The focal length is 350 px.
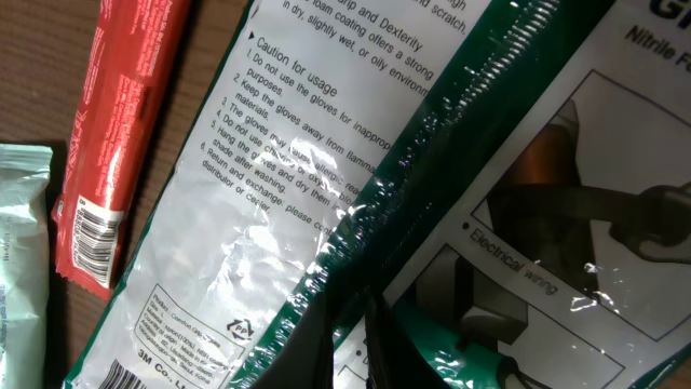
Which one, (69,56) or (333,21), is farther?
(69,56)

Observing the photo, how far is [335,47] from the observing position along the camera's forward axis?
82 millimetres

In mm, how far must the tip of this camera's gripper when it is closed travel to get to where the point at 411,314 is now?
19

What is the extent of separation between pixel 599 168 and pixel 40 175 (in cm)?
17.1

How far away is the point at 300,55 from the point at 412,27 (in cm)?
2.7

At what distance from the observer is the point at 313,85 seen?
0.085 meters

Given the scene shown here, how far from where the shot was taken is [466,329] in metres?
0.086

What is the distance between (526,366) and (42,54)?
178mm

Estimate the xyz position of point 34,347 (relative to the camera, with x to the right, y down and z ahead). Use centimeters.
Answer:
(-12.0, 6.0, 13.5)

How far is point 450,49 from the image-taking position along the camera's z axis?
0.076 meters

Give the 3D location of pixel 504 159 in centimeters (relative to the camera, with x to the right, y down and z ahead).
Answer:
(3.6, -0.7, 7.7)

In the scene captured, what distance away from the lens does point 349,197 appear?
8.9 cm

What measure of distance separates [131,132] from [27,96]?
57mm

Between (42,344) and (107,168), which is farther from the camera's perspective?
(42,344)

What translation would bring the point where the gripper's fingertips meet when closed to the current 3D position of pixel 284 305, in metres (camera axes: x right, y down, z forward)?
(-0.016, -0.003, 0.005)

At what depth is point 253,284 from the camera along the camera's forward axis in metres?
0.101

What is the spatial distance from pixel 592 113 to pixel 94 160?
0.448ft

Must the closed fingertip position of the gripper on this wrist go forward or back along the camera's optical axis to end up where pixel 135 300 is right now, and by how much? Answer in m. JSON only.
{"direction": "forward", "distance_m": 0.024}

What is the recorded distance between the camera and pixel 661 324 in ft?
0.248

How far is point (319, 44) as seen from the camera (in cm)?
8.3

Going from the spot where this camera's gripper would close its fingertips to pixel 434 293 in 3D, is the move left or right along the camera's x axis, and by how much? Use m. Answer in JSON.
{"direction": "right", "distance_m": 0.023}

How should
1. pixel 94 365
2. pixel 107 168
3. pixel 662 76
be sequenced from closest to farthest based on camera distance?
pixel 662 76 → pixel 107 168 → pixel 94 365

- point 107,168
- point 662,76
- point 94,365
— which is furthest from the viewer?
point 94,365

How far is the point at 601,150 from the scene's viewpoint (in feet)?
0.237

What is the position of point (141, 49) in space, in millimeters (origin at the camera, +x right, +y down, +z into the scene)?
(-57, -41, 98)

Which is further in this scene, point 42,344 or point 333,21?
point 42,344
